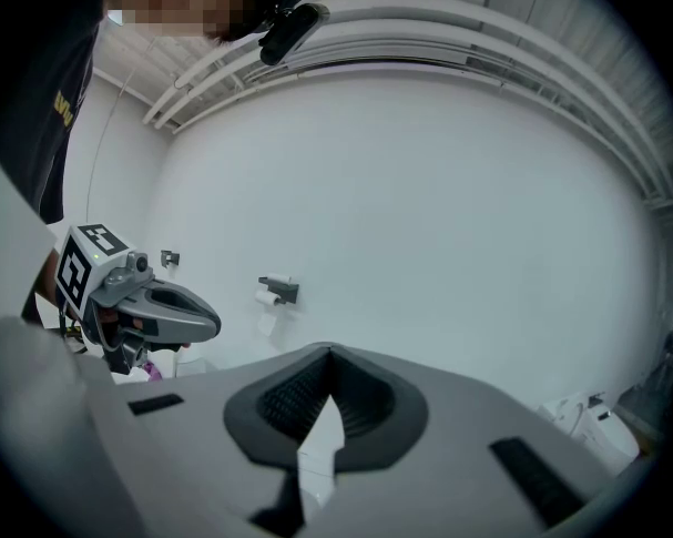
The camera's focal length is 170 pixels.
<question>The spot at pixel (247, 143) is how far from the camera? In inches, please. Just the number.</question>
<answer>33.5</answer>
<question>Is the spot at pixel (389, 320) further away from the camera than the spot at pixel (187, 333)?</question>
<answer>Yes.</answer>
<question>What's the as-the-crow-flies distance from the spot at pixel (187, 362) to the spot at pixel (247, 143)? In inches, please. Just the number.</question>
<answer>52.5</answer>
